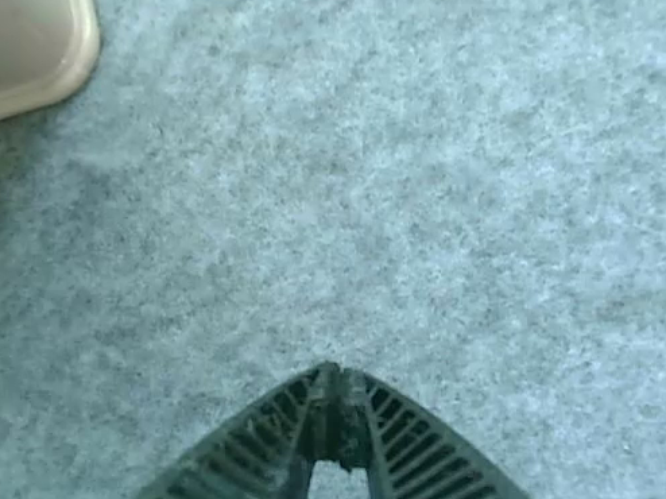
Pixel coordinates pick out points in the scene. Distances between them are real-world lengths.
What's the length of the vector from point (398, 198) to point (57, 447)? Round it.
=> 10 cm
What is the distance between the camera and point (661, 225)? Round it.
=> 14 cm
how far away is point (570, 111) from the camera in this shot
Round it.
=> 15 cm
Estimate the camera's range to point (597, 386). Round it.
=> 13 cm
What depth does the camera see point (398, 198) at? Round it.
=> 15 cm
Could you estimate how far point (508, 390) is from the camera? Round it.
=> 14 cm
At what distance from the camera does point (105, 475) appear? Round it.
=> 15 cm
